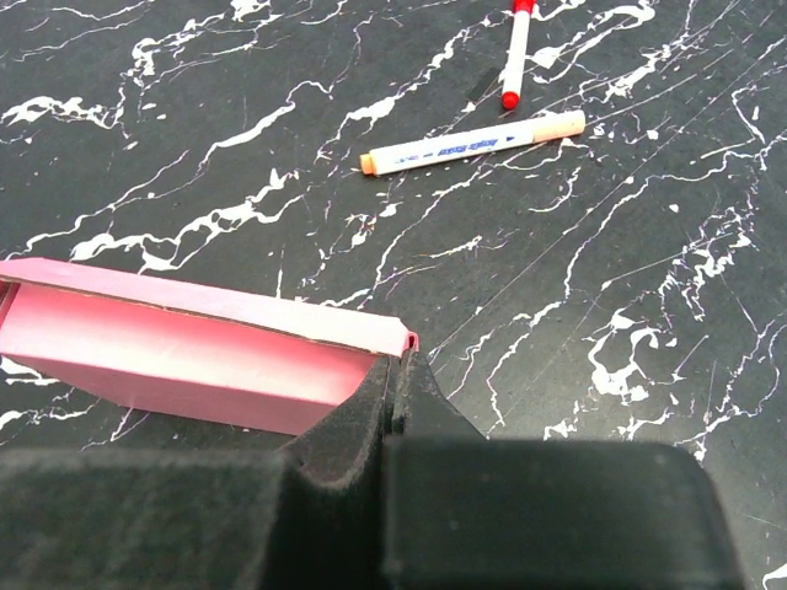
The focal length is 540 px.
The white pen at (x=413, y=154): still ahead of the fingertips after they advance 10 cm in the direction they face?
yes
How far to the left or right of where the gripper is pointing is the white pen at (x=413, y=154)?
right: 0.3 cm
